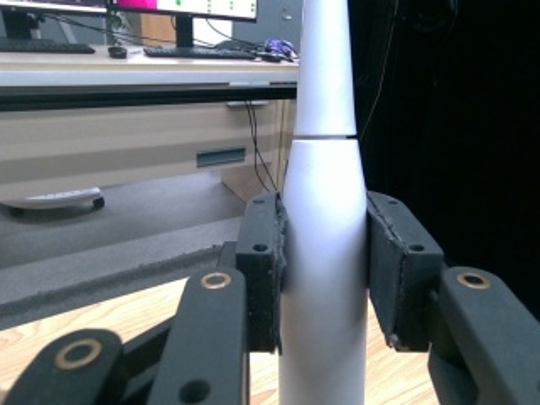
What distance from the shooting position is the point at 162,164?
52.90 inches

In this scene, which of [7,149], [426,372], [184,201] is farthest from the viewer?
[184,201]

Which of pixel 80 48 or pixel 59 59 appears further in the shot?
pixel 80 48

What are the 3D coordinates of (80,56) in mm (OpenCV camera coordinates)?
(-604, -466, 1185)

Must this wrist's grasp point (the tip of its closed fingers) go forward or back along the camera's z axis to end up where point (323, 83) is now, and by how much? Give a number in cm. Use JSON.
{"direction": "back", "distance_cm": 2.3}

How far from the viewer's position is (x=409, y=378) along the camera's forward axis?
1.122 ft

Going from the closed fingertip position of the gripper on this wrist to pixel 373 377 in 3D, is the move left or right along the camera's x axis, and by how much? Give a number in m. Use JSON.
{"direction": "right", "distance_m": 0.085}

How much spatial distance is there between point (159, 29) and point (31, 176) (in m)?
0.85

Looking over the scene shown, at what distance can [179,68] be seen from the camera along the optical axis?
116.5cm

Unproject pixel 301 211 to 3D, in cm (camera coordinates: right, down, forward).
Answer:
(0.8, 0.2, 9.0)

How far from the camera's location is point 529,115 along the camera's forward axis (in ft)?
2.49

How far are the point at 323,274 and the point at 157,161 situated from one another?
1.32 metres

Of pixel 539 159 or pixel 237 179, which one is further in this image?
pixel 237 179

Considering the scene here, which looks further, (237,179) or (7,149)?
(237,179)

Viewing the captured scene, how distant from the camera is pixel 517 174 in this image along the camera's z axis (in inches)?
31.84

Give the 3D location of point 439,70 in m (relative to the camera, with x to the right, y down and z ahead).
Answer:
(0.446, -0.348, 0.940)

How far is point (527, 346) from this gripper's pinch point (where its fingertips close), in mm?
68

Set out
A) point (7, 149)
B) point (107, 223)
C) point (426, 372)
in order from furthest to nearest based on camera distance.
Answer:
point (107, 223) → point (7, 149) → point (426, 372)

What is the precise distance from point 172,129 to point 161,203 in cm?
57.8

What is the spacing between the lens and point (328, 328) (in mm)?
87

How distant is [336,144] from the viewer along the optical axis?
90mm

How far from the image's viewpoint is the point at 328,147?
90mm

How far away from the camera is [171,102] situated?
95.4 cm

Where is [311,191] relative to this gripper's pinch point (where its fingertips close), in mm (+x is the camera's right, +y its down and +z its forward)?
(-4, -10, -24)

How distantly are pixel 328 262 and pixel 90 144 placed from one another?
1.27 meters

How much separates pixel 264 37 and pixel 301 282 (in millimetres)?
1979

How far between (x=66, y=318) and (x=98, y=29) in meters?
1.36
